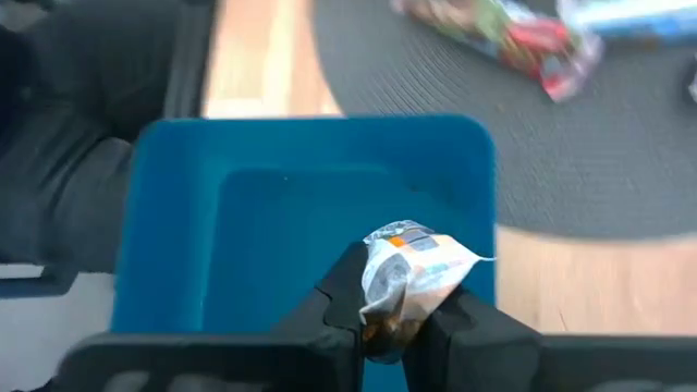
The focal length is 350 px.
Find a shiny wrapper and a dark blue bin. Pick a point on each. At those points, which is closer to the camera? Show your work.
Shiny wrapper: pixel (552, 50), depth ≈ 19.9 cm
Dark blue bin: pixel (257, 194), depth ≈ 24.9 cm
Compare the depths: 19.9 < 24.9
Answer: shiny wrapper
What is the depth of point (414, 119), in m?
0.176
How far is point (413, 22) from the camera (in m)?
0.246
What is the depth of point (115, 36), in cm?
54.9
